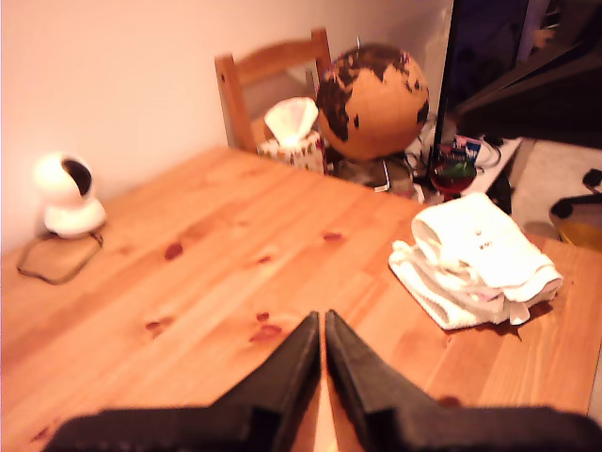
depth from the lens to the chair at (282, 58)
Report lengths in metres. The camera is 1.014 m from the chair at (282, 58).
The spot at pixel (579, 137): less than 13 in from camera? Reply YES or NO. YES
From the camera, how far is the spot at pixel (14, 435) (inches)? Depth: 15.4 in.
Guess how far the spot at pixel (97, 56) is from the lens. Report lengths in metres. 0.662 m.
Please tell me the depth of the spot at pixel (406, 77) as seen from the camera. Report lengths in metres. The depth is 0.873 m.
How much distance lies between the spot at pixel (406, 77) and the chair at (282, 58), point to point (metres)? Just about 0.314 m.
